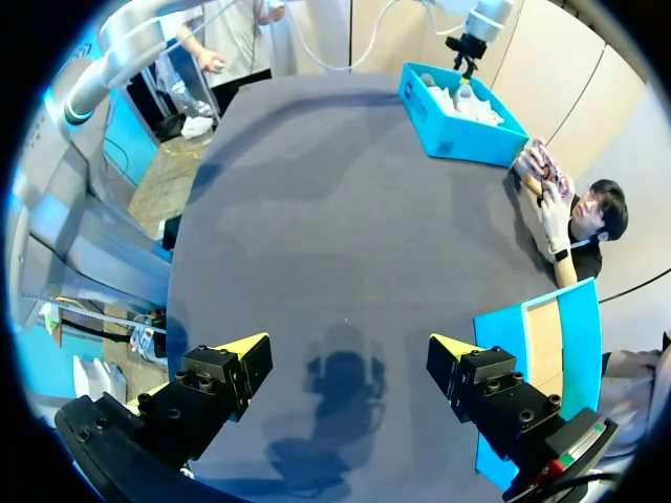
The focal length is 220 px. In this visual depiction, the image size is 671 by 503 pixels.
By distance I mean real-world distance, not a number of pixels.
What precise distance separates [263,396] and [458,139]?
70.0 centimetres

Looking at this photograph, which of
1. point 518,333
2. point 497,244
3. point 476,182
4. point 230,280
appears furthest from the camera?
point 476,182

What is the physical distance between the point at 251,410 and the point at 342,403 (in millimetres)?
171

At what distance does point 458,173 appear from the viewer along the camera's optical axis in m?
0.50

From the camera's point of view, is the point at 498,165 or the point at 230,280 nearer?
the point at 230,280

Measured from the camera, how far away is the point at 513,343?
0.25m

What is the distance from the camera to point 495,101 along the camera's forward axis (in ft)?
1.56

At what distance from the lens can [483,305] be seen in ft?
1.25

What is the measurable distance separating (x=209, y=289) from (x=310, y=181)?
0.32 m

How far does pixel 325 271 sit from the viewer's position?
399 mm

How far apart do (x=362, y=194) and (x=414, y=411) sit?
0.44 meters

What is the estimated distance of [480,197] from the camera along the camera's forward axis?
0.47 m

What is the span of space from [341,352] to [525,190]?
68.7 cm

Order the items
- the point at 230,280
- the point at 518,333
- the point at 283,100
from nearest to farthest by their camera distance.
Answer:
1. the point at 518,333
2. the point at 230,280
3. the point at 283,100

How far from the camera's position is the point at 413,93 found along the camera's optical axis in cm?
50.6

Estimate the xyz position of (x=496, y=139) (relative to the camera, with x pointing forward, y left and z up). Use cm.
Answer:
(42.7, -38.5, 31.1)

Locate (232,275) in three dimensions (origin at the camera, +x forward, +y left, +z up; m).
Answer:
(0.391, 0.233, -0.034)

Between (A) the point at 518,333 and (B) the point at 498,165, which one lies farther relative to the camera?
(B) the point at 498,165

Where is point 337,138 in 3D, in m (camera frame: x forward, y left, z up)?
(0.524, 0.035, 0.315)

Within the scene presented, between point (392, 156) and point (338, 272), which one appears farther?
point (392, 156)

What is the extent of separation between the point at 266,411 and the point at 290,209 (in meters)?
0.40

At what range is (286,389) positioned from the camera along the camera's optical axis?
32.3 centimetres

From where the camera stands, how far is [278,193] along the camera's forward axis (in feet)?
1.50
